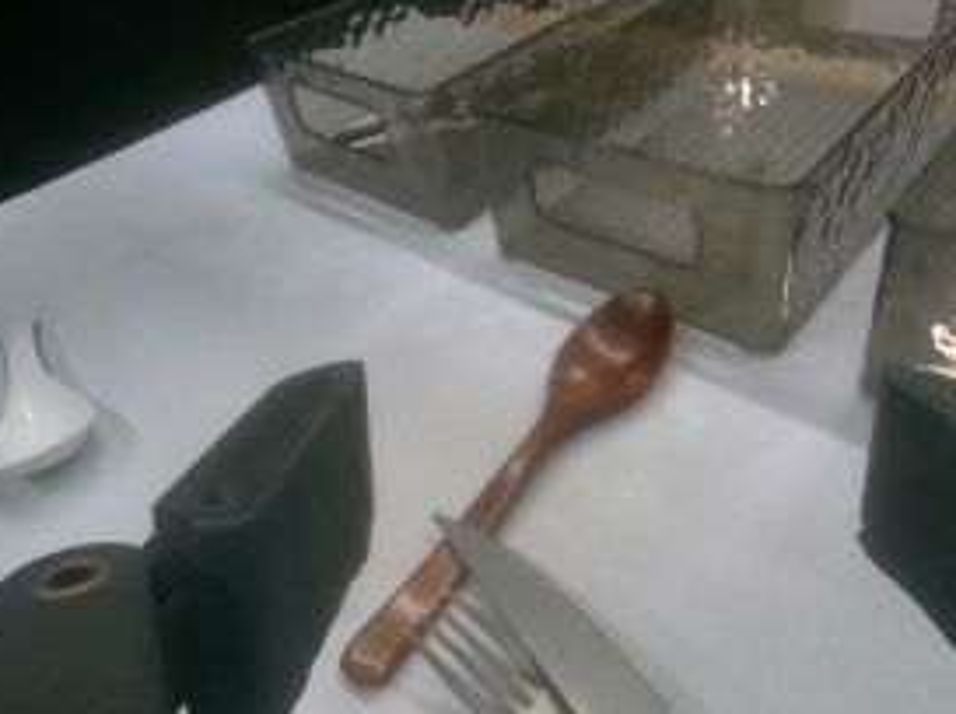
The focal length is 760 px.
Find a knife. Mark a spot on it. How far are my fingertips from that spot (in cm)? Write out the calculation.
Where the fingertips would meet: pixel (609, 402), depth ~ 11.2 cm
Knife: pixel (614, 698), depth ~ 20.3 cm
Ahead = object depth - fingertip depth = 20.3 - 11.2 = 9.1 cm
Right of the fingertips ~ 0.9 cm
Down from the fingertips ~ 8.4 cm
Straight-line distance = sqrt(ahead**2 + right**2 + down**2) = sqrt(9.1**2 + 0.9**2 + 8.4**2) = 12.4 cm
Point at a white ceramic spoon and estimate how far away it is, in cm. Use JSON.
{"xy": [47, 418], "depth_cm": 30.6}
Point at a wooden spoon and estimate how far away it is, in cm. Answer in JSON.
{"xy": [614, 351], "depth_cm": 29.1}
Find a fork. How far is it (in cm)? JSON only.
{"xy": [485, 663], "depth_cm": 22.2}
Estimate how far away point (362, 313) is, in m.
0.36
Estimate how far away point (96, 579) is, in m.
0.06
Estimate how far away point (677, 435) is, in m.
0.28
